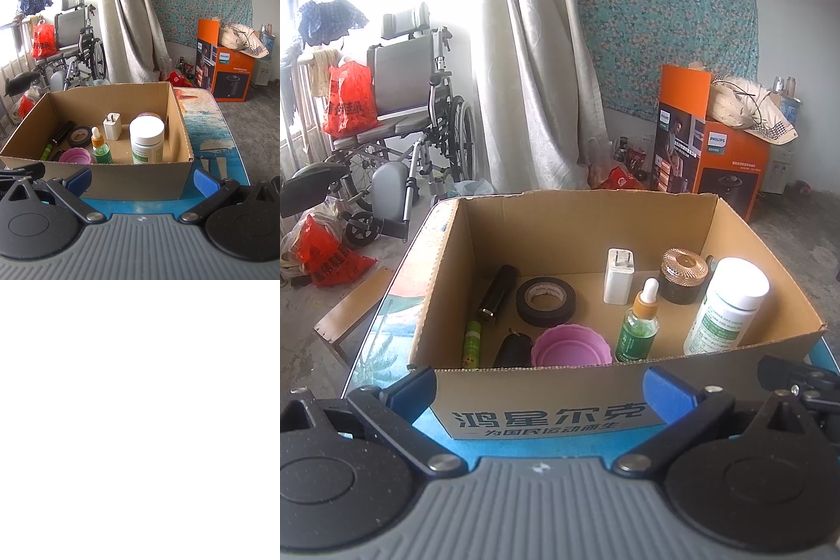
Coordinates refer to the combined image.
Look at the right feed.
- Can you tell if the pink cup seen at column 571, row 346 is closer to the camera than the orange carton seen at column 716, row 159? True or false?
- true
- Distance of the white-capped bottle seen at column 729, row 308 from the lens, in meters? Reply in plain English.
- Looking through the camera, the white-capped bottle seen at column 729, row 308 is about 0.243 m away.
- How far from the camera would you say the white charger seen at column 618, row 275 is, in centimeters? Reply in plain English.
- The white charger seen at column 618, row 275 appears at a camera distance of 34.1 cm.
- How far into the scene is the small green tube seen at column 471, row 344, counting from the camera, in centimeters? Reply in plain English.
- The small green tube seen at column 471, row 344 lies at roughly 29.9 cm from the camera.
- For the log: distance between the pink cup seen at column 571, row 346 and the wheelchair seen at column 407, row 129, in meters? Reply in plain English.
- The straight-line distance between the pink cup seen at column 571, row 346 and the wheelchair seen at column 407, row 129 is 1.141 m.
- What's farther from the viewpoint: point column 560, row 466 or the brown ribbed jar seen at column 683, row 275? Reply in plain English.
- Of the two, point column 560, row 466 and the brown ribbed jar seen at column 683, row 275, the farther is the brown ribbed jar seen at column 683, row 275.
